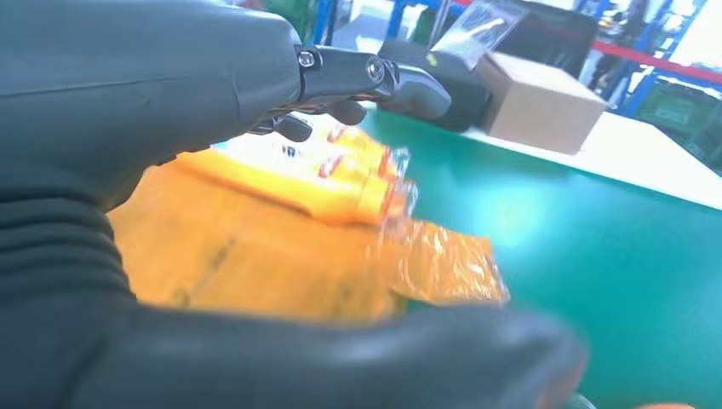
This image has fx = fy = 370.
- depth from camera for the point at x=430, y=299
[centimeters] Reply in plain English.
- From where the picture was taken, the point at x=430, y=299 is about 36.5 centimeters away.
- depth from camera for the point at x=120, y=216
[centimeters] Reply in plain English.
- From where the picture was taken, the point at x=120, y=216 is about 34.4 centimeters away.
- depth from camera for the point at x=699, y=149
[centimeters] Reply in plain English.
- From where the picture was taken, the point at x=699, y=149 is about 217.9 centimeters away.
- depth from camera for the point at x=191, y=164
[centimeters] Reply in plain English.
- From where the picture was taken, the point at x=191, y=164 is about 42.8 centimeters away.
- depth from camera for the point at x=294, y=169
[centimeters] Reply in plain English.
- From where the picture was taken, the point at x=294, y=169 is about 40.8 centimeters away.
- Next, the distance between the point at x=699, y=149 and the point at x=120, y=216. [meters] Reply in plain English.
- The estimated distance from the point at x=120, y=216 to the point at x=699, y=149 is 2.936 meters.
